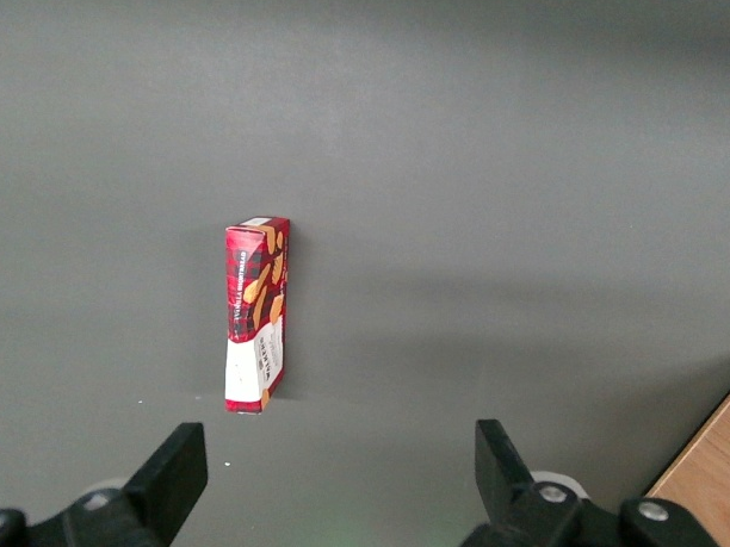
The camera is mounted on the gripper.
Pixel (334, 176) appears at a camera distance of 51.7 cm.
From the lens, pixel (246, 93) is about 49.6 cm away.
From the viewpoint of this photo, pixel (362, 53) is 48.4 cm away.
Measured from the camera, pixel (554, 134) is 50.2 cm away.
The range from the camera to pixel (531, 216) is 52.5 cm.
The camera is separated from pixel (75, 198) by 52.6 cm.
From the lens, pixel (351, 187) is about 52.0 cm away.
